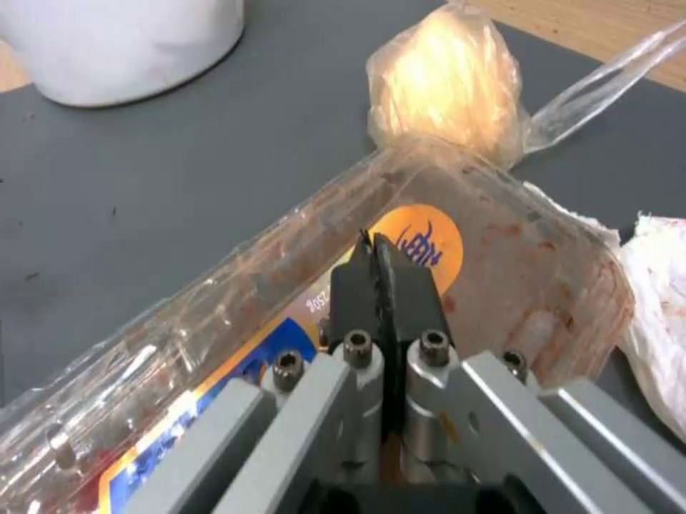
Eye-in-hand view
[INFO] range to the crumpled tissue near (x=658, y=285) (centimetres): 13
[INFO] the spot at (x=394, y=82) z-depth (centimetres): 18
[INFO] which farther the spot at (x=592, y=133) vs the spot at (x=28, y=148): spot at (x=28, y=148)
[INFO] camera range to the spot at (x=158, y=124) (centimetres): 26
